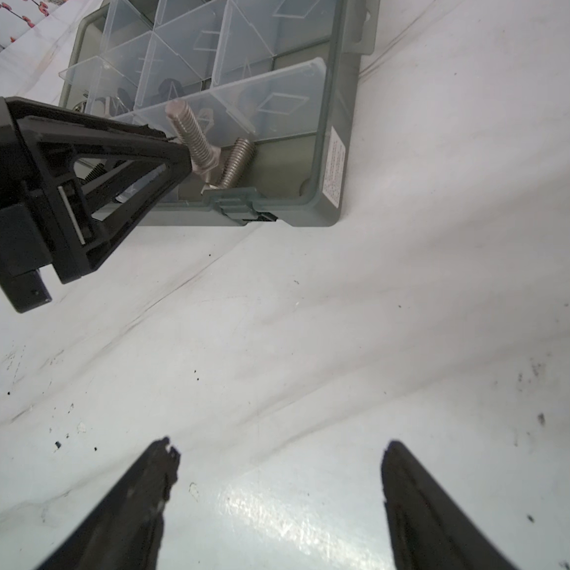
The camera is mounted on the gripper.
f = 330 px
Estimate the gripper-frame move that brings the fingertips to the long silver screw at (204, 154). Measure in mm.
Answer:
Left: 43 mm, up: 52 mm, forward: 170 mm
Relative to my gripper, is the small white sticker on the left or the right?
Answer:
Right
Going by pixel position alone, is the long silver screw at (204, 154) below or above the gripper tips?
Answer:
Above
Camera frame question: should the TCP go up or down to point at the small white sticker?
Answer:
Up
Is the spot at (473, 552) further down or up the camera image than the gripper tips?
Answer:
Down
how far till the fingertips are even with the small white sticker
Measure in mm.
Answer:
About 123 mm
